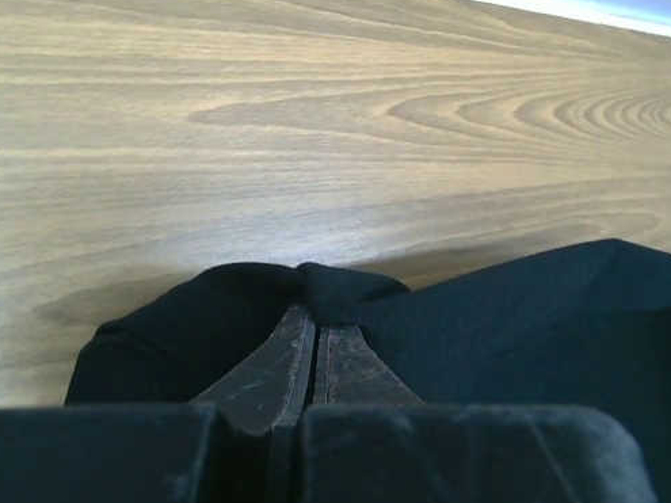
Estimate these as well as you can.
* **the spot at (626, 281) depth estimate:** 34.5 cm
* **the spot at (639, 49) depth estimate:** 37.3 cm
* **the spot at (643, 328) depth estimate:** 35.2 cm
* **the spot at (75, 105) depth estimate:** 19.3 cm
